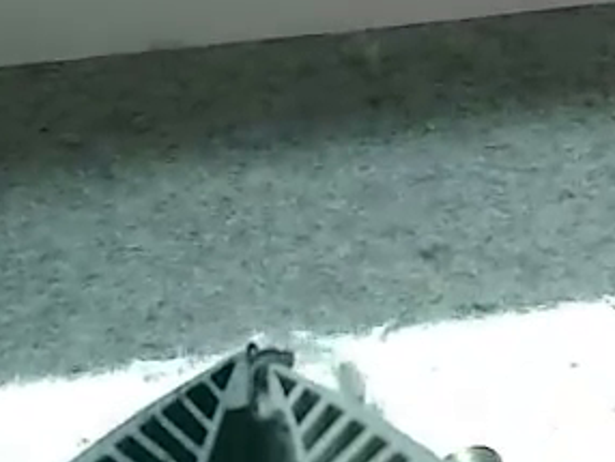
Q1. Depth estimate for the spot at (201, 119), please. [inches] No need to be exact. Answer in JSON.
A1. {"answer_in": 16}

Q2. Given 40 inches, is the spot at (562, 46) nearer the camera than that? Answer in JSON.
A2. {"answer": true}

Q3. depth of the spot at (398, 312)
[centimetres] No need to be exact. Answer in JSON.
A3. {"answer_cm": 30}

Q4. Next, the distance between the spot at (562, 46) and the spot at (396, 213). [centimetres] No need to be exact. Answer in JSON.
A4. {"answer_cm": 16}

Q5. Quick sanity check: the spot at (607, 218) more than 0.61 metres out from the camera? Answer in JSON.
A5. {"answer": false}

